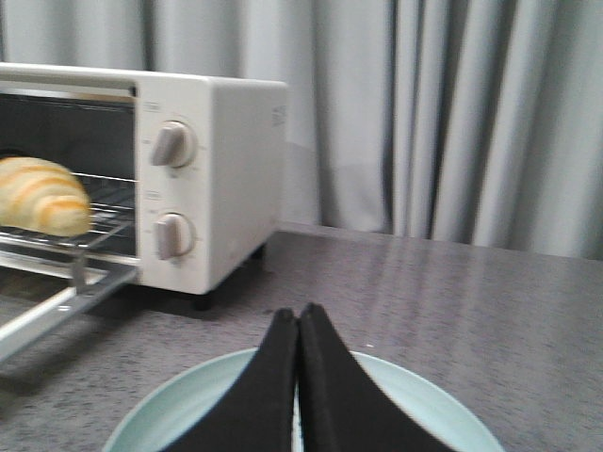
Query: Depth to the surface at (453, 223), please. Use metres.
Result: 0.669 metres
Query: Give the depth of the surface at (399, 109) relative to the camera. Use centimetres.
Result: 64.5 centimetres
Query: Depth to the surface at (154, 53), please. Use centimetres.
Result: 73.0 centimetres
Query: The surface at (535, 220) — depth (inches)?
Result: 26.3 inches
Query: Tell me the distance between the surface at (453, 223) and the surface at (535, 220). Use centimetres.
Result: 11.6 centimetres
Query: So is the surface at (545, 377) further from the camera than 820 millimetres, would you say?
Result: No
